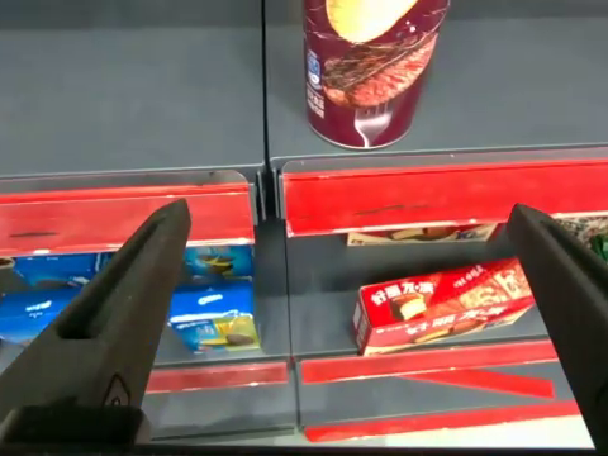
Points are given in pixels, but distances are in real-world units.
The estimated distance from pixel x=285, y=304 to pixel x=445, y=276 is 24.9 centimetres.
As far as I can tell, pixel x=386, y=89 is 22.3 centimetres from the camera.
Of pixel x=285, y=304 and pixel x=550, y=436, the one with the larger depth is pixel x=550, y=436.
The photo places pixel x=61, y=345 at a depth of 7.5 centimetres.
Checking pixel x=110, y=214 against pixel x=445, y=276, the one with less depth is pixel x=110, y=214.
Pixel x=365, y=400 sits 80.6 centimetres from the camera.
